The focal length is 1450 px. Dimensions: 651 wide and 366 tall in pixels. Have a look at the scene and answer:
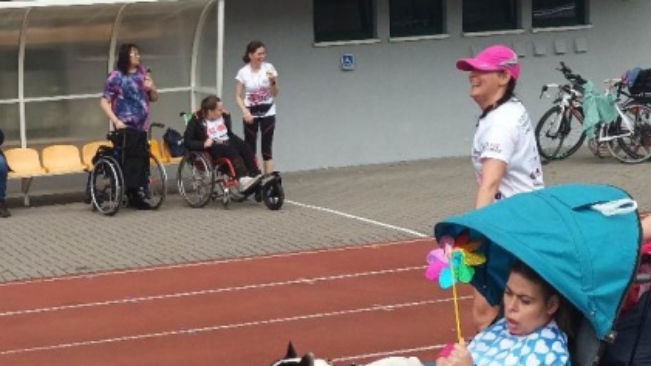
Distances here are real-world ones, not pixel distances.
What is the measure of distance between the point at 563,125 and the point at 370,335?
37.8ft

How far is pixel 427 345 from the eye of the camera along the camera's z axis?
10.1 meters

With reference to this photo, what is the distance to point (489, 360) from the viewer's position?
542cm

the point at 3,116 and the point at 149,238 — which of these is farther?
the point at 3,116

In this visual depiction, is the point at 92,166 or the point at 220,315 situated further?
the point at 92,166

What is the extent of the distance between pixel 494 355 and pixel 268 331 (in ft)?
17.9

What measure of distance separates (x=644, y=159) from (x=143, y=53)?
709 centimetres

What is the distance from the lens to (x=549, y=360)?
17.6 feet

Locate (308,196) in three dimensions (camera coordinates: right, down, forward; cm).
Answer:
(-22, 18, 1907)

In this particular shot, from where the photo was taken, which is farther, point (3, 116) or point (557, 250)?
point (3, 116)

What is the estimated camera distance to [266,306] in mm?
11718

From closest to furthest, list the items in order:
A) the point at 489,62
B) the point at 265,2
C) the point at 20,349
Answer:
1. the point at 489,62
2. the point at 20,349
3. the point at 265,2

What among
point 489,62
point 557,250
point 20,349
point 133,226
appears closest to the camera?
point 557,250

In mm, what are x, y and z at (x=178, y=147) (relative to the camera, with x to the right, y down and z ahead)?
(-1860, -455, 18422)

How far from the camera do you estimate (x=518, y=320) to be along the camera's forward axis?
538 centimetres

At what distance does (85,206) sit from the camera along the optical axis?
61.5ft

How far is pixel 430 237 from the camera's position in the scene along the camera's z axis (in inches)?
587

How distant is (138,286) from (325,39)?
10302 mm

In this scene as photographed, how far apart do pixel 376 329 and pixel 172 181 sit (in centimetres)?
970

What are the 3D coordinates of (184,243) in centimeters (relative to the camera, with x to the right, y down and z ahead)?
(-147, 63, 1518)

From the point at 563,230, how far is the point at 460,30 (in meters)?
18.2

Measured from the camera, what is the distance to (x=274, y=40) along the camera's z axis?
22.0 meters

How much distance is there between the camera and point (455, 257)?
550 centimetres
